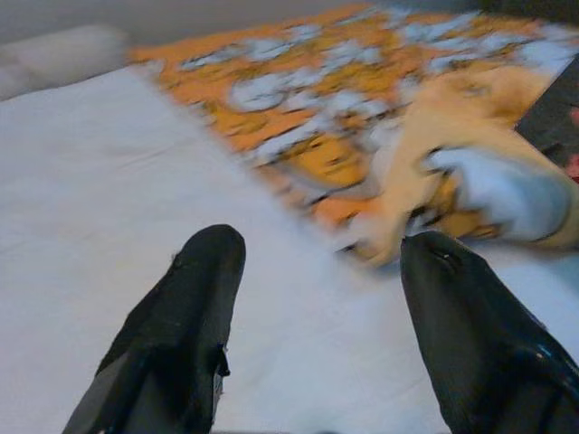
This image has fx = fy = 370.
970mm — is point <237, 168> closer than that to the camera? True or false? true
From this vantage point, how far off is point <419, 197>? Around 331mm.
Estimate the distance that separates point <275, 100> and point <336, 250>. 390mm or so.
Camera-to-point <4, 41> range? Looks like 926mm.
